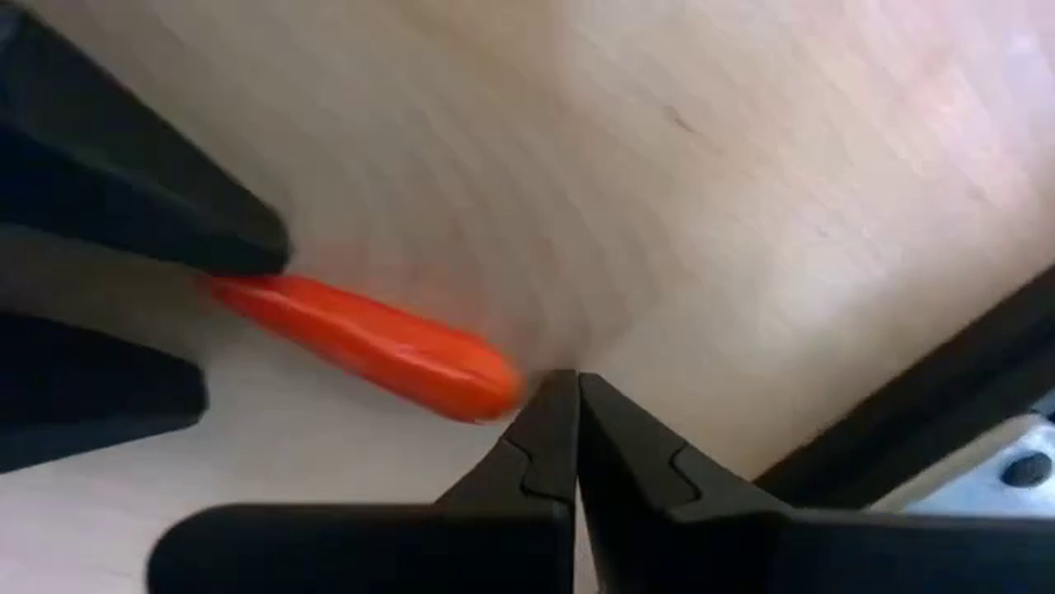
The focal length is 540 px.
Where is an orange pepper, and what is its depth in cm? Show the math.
Location: (419, 357)
Opposite edges: (348, 369), (378, 304)
Size in the image = √((378 − 348)² + (369 − 304)²) = 72 px
Real size ≈ 1.2 cm
Distance = focal length × real size ÷ size in the image = 540 × 1.2 ÷ 72 = 9.0 cm
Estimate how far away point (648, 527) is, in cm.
6.2
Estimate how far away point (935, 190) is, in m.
0.101
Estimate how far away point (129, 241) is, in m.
0.067
